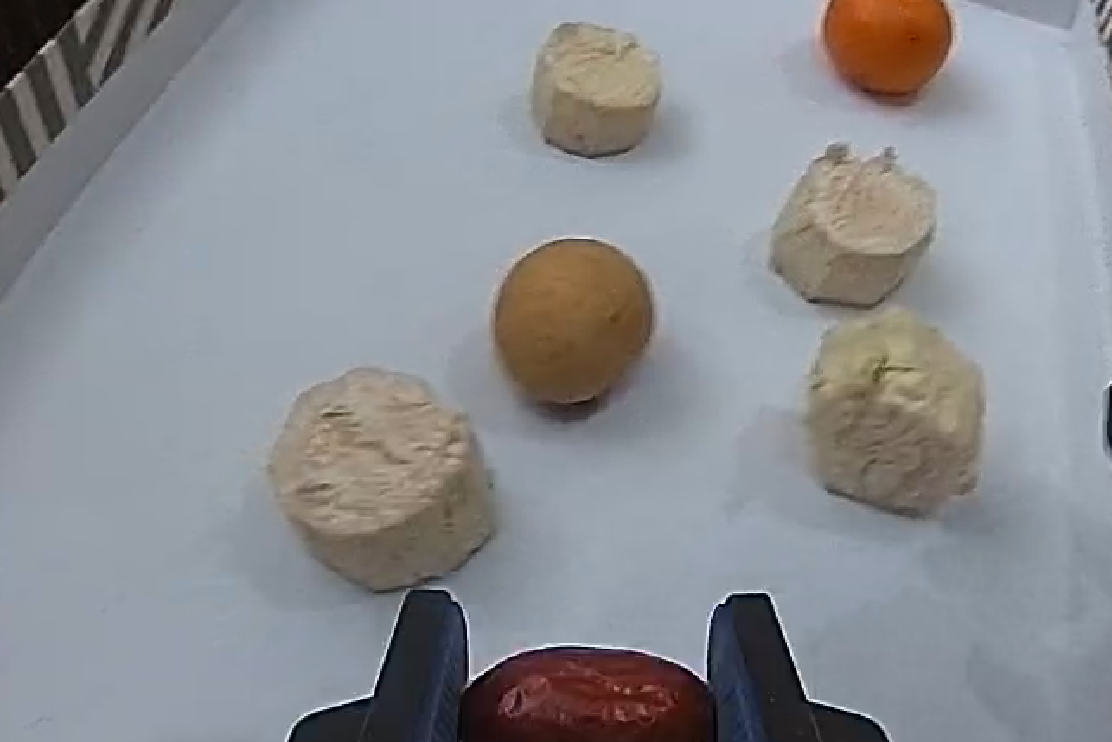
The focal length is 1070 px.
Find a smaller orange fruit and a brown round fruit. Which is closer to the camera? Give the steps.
Smaller orange fruit: pixel (888, 23), depth ≈ 23.0 cm
Brown round fruit: pixel (571, 319), depth ≈ 16.7 cm
Depths: 16.7 < 23.0
Closer to the camera: brown round fruit
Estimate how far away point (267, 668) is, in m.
0.149
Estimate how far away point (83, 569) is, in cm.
15.5
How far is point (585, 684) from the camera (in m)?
0.114
